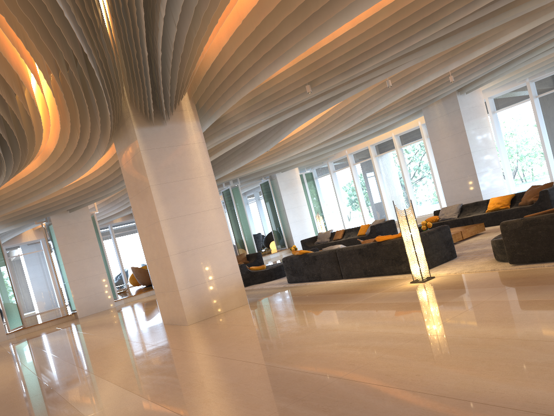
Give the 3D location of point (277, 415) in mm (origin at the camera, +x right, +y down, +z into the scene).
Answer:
(3, 1433, 3323)

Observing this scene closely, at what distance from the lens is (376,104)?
41.2 feet

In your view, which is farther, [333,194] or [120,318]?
[333,194]

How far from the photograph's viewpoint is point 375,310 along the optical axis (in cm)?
572

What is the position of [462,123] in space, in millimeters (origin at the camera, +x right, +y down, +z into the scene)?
(5202, -2350, 13728)

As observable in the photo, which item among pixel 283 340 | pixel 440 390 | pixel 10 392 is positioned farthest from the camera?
pixel 10 392

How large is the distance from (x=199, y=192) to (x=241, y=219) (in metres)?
12.2

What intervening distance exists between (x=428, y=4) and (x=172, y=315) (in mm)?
6648

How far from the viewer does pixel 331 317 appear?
6.01 metres

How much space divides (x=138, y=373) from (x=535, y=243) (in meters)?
4.98

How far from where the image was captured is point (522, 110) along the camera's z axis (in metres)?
14.9

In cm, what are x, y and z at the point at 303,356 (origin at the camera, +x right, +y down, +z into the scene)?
(25, 142, 460)

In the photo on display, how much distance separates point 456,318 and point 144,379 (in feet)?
11.1

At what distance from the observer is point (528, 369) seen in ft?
9.68

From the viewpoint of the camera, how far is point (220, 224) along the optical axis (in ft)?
30.1

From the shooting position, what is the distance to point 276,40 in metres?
6.82

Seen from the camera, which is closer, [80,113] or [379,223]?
[80,113]

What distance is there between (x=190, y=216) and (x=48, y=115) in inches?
115

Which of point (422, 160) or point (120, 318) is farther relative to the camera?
point (422, 160)

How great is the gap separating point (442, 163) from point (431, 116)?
1426 mm

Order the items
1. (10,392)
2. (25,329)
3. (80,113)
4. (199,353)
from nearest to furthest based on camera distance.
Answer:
(199,353) < (10,392) < (80,113) < (25,329)

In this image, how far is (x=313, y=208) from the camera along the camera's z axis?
2306 cm

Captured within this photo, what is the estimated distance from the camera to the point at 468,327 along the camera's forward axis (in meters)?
4.12
